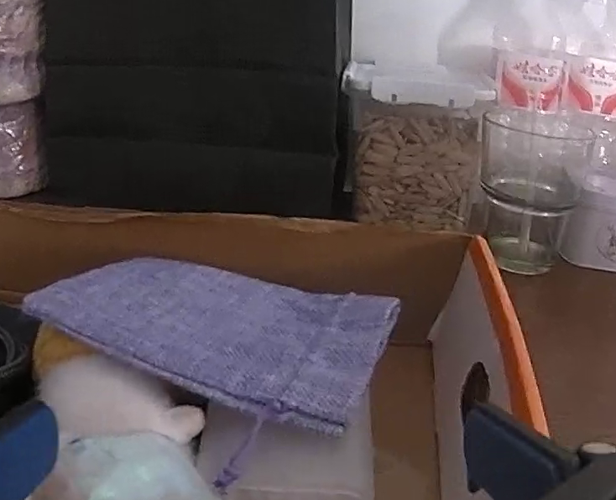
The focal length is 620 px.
(1) Of the surface at (246, 67) and the surface at (62, 358), which lies nearer to the camera?
Solution: That would be the surface at (62, 358).
(2) Would the surface at (371, 80) be farther from the viewpoint than the box at pixel (501, 318)? (Y/N)
Solution: Y.
(3) Give the depth of the surface at (476, 112) relative to the camera. Use cm.
Solution: The camera is 46.0 cm from the surface at (476, 112).
(4) Tell me whether the surface at (82, 51) is closer to the camera than the surface at (220, 422). (Y/N)
Solution: N.
(5) Please give distance of the box at pixel (501, 318) from the surface at (82, 51). Use cm.
Solution: About 40.7 cm.
(6) What is the true 3D distance from the surface at (62, 358) to the surface at (246, 67), in cm?
Solution: I get 29.8 cm.
